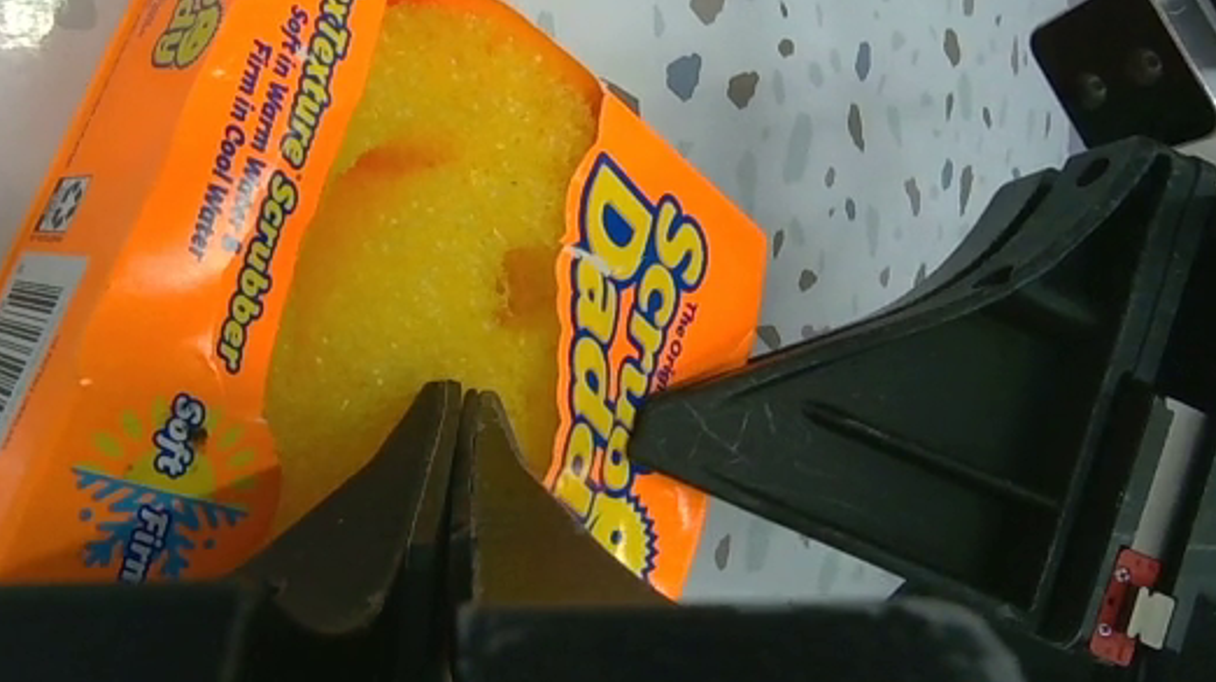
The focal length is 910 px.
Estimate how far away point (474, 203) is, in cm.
14.8
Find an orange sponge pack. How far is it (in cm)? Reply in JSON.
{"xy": [338, 187], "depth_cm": 13.2}
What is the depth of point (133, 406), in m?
0.11
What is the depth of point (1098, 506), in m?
0.16
